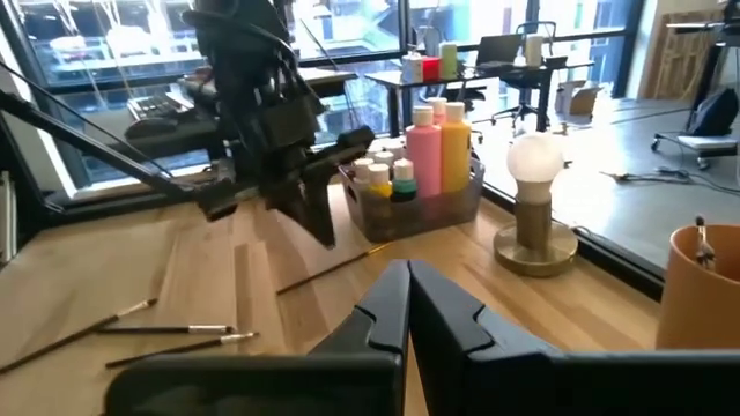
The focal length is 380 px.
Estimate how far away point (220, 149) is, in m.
1.027
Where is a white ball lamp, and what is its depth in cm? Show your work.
Pixel: (535, 244)
Edges: (535, 133), (535, 276)
Size in pixels = 276 - 133 = 143 px
Actual size ≈ 16.1 cm
Distance from the camera = focal length × actual size / size in pixels = 380 × 16.1 / 143 = 42.8 cm
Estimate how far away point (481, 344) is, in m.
0.060
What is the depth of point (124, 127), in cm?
102.3
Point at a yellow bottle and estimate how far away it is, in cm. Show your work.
Pixel: (456, 127)
Edges: (455, 102), (457, 190)
Size in pixels = √((457 - 455)² + (190 - 102)²) = 88 px
Actual size ≈ 12.5 cm
Distance from the camera = focal length × actual size / size in pixels = 380 × 12.5 / 88 = 54.0 cm
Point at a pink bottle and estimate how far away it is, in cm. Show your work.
Pixel: (422, 133)
Edges: (423, 106), (423, 197)
Size in pixels = 197 - 106 = 91 px
Actual size ≈ 12.5 cm
Distance from the camera = focal length × actual size / size in pixels = 380 × 12.5 / 91 = 52.2 cm
